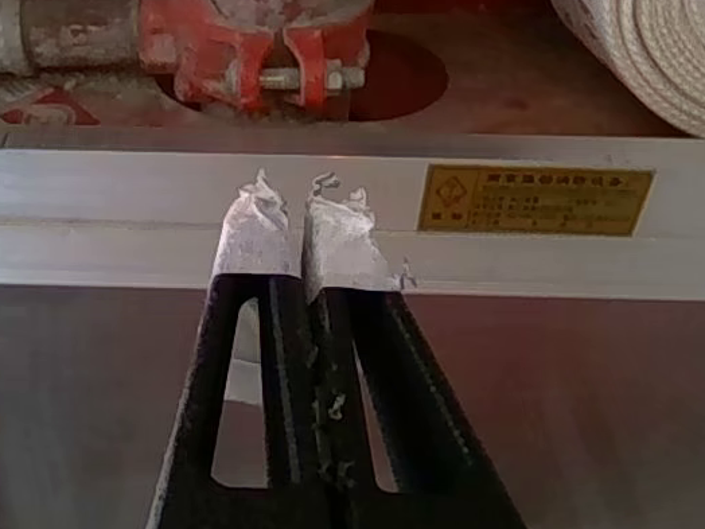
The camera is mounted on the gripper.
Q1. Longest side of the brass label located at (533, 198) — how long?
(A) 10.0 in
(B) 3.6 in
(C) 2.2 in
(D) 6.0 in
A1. (B) 3.6 in

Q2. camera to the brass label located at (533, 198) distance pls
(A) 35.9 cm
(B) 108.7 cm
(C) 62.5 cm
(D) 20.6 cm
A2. (A) 35.9 cm

